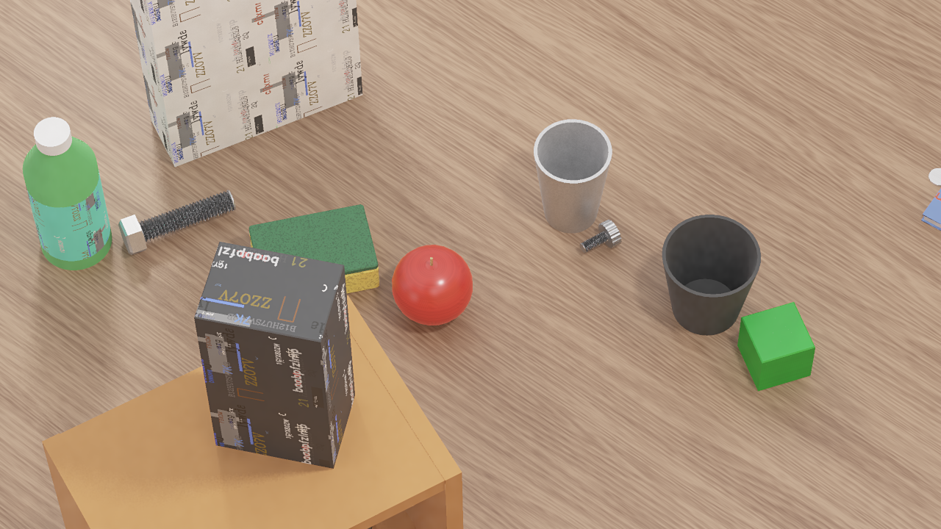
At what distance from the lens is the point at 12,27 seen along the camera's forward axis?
2.649 metres

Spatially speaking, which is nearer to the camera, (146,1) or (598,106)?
(146,1)

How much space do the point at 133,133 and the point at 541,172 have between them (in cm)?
38.9

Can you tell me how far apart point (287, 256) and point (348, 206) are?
1.886ft

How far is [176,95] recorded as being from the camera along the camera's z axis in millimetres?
2480

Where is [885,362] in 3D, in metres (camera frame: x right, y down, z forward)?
(0.352, 0.083, 2.445)

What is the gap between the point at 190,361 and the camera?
8.045 feet

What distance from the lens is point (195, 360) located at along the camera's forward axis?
2453 millimetres

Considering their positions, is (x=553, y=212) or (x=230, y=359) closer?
(x=230, y=359)

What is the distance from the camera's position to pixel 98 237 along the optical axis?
8.142 feet

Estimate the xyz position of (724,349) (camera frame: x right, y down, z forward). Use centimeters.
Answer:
(21.6, 7.2, 245.4)

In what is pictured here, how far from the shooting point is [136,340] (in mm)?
2464

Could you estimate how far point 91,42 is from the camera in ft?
8.659

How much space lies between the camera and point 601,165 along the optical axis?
248.6 cm

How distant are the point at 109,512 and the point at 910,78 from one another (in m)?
0.947

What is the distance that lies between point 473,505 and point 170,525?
42.6 cm

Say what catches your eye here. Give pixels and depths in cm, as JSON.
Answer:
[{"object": "cup", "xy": [709, 271], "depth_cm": 248.0}, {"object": "box", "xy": [276, 353], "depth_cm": 191.0}]

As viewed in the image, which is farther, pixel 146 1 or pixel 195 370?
pixel 146 1
